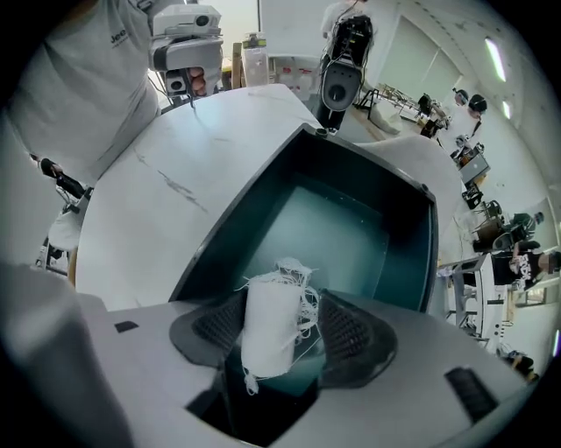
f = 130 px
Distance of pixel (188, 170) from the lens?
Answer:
18.5cm
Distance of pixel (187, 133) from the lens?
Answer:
22.9cm
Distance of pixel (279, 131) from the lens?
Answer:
22.1cm
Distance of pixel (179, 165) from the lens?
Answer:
19.0cm
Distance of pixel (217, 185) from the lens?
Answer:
17.3cm
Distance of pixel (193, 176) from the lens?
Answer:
18.0cm
